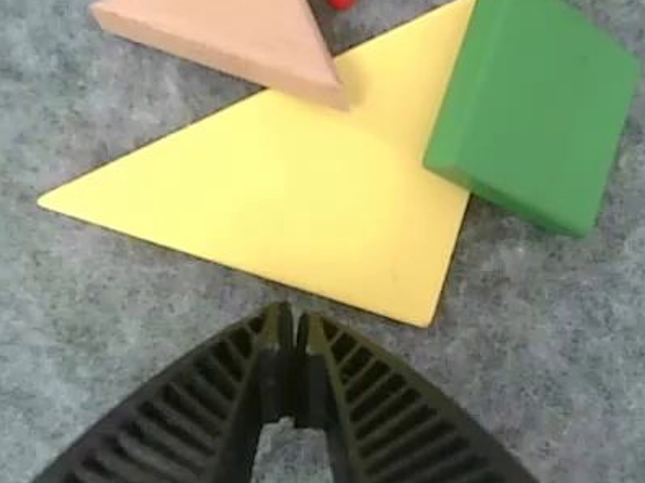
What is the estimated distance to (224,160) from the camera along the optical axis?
126 millimetres

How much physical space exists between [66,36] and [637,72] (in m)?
0.10

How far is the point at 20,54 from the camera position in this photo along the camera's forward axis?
12.7 cm

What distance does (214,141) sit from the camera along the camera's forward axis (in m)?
0.12

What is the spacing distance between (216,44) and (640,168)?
80mm

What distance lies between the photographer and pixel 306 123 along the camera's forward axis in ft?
0.42

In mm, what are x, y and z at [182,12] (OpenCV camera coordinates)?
(-23, -38, 120)

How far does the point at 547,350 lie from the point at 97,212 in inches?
3.29

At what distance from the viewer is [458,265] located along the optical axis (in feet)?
0.44

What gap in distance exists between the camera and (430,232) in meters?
0.13

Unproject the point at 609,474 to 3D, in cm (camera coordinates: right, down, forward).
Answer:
(5.3, 4.3, 13.9)

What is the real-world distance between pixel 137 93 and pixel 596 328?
0.306 ft

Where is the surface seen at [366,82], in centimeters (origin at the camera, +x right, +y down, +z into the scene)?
(0.8, -2.8, 12.8)

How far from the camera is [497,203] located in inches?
5.05

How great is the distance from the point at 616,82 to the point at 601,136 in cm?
1.0

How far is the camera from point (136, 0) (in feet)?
0.39

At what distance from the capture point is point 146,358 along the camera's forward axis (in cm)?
13.1

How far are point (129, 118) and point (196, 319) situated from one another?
3.7cm
